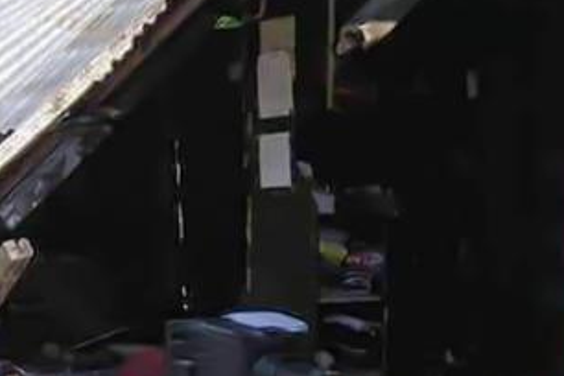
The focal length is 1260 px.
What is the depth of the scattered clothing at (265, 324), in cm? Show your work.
Endpoints: (222, 318), (308, 324)
Physical span ≈ 40.4 cm
Apparent span = √((308 − 222)² + (324 − 318)²) = 86 px
Distance from the camera = focal length × physical span / apparent span = 1260 × 40.4 / 86 = 591.9 cm
